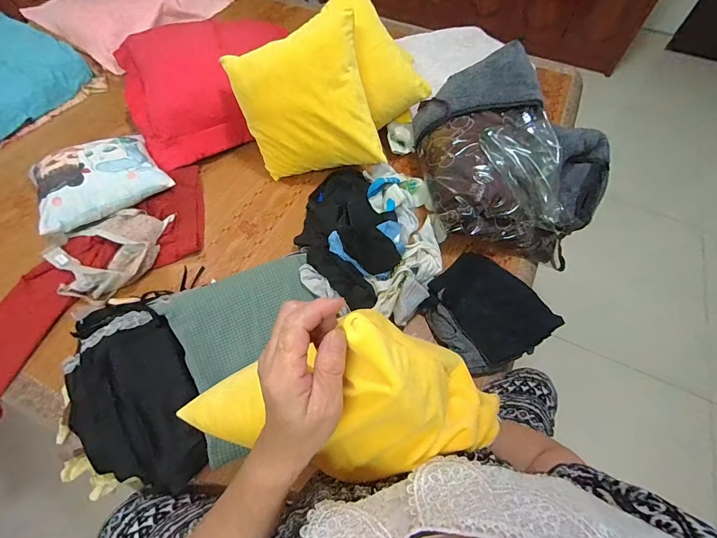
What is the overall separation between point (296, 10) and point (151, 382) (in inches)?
61.38

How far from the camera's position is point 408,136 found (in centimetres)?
106.8

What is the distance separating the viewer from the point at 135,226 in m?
0.85

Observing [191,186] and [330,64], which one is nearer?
[330,64]

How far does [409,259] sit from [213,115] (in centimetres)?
70.1

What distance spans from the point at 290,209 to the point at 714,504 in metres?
1.68

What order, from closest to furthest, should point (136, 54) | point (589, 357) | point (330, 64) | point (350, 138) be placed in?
point (330, 64)
point (350, 138)
point (136, 54)
point (589, 357)

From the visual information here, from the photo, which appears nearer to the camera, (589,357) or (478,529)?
(478,529)

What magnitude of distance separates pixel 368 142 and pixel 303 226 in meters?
0.27

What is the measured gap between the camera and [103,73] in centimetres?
121.1

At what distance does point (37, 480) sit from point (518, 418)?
1.21 meters

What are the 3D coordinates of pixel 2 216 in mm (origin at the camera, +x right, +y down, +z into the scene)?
(-943, -139, 932)

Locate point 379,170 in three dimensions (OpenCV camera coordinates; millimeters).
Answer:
(58, -275, 984)

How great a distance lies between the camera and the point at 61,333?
29.61 inches

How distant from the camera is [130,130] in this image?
3.592 feet

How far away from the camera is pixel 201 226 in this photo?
0.91 m

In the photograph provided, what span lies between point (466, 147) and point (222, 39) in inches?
32.35

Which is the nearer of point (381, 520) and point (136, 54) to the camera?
point (381, 520)

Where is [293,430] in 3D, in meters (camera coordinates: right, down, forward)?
(-0.046, 0.115, 0.250)

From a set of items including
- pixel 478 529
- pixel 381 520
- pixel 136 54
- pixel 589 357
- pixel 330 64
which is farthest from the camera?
pixel 589 357

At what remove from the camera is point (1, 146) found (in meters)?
1.03

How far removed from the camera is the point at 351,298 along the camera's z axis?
2.482ft

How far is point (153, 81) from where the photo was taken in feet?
3.30
